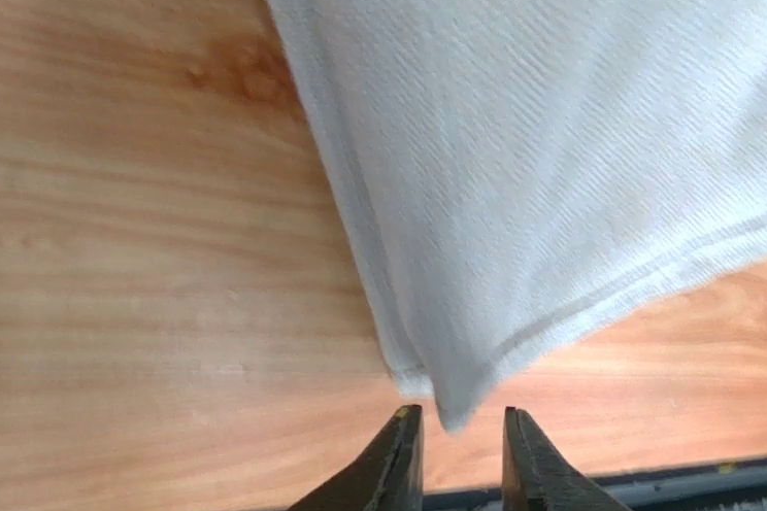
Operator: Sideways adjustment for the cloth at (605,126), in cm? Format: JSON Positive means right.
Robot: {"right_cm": 2.7}
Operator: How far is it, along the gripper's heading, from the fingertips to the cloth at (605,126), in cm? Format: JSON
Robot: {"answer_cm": 3.3}
